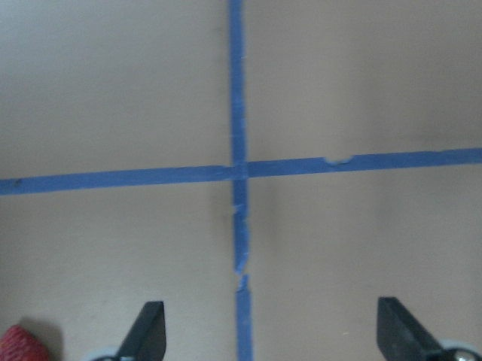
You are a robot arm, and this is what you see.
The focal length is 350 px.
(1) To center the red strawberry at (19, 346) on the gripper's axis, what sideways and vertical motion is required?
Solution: Left by 5.4 inches / down by 1.5 inches.
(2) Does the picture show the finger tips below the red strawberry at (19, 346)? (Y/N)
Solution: N.
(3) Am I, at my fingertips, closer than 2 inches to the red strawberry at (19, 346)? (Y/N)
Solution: N.
